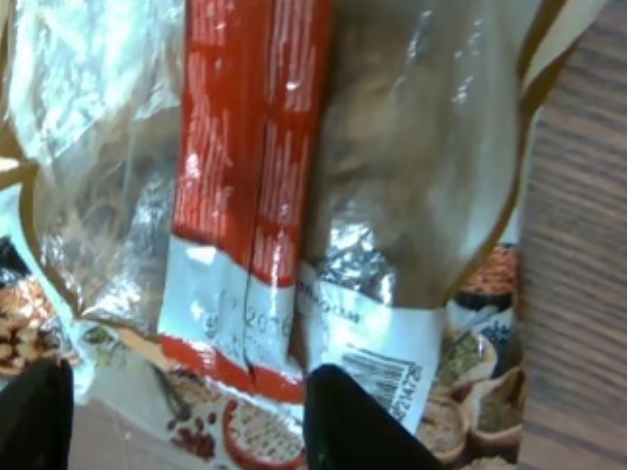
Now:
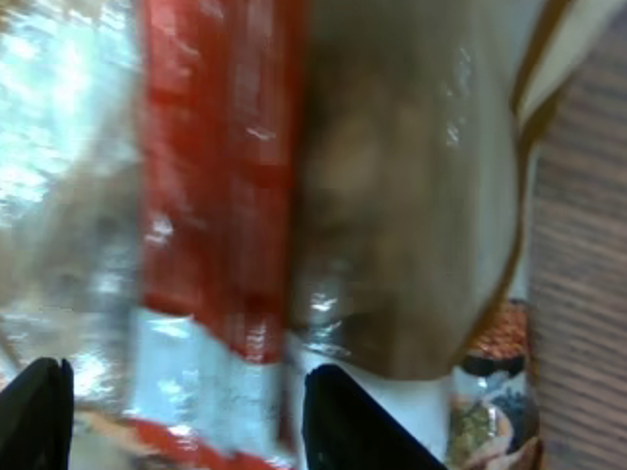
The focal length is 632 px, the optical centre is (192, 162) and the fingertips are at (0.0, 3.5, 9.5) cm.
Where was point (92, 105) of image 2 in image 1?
[134, 54]
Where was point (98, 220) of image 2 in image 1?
[137, 158]
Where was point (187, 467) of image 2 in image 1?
[207, 380]
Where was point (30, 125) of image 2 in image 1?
[77, 69]
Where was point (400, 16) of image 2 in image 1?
out of view
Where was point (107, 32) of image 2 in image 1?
out of view
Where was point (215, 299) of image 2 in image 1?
[241, 231]
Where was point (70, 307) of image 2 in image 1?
[108, 235]
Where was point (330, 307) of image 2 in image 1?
[342, 243]
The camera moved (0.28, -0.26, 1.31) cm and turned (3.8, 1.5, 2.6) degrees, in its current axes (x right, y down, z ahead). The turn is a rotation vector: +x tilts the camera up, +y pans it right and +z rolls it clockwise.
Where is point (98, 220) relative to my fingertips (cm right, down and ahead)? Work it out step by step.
Same point in image 1: (137, 158)
Lens distortion: small
With the camera's turn undone = (137, 158) rotated by (-3.8, -1.5, -2.6) degrees = (121, 203)
Shift in x = 121 - 98 = 23 px
Pixels from centre = 121 - 192 = -71 px
Depth = (focal length · move right - pixels from centre · move ahead) / shift = (632 · 0.28 - (-71) · 1.31) / 23 = (176.96 - (-93.01)) / 23 = 269.97 / 23 = 11.7 cm
Right of the camera = (x - centre x) · depth / focal length = (98 - 192) · 11.7 / 632 = -1.7 cm
Down from the camera = (y - centre y) · depth / focal length = (220 - 162) · 11.7 / 632 = 1.1 cm
Offset = (right, down, depth) - fingertips = (-1.7, 1.1, 11.7) - (0.0, 3.5, 9.5) = (-1.7, -2.4, 2.2) cm
Between the fingers? no
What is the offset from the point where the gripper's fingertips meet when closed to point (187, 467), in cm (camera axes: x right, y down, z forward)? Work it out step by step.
Same point in image 1: (207, 380)
Lens distortion: small
With the camera's turn undone = (207, 380) rotated by (-3.8, -1.5, -2.6) degrees = (202, 427)
Shift in y = 427 - 467 = -40 px
Pixels from centre = 427 - 162 = 265 px
Depth = (focal length · move down - pixels from centre · move ahead) / shift = (632 · (-0.26) - 265 · 1.31) / (-40) = (-164.32 - 347.15) / (-40) = -511.47 / (-40) = 12.8 cm
Right of the camera = (x - centre x) · depth / focal length = (187 - 192) · 12.8 / 632 = -0.1 cm
Down from the camera = (y - centre y) · depth / focal length = (467 - 162) · 12.8 / 632 = 6.2 cm
Offset = (right, down, depth) - fingertips = (-0.1, 6.2, 12.8) - (0.0, 3.5, 9.5) = (-0.1, 2.7, 3.3) cm
Between the fingers? no
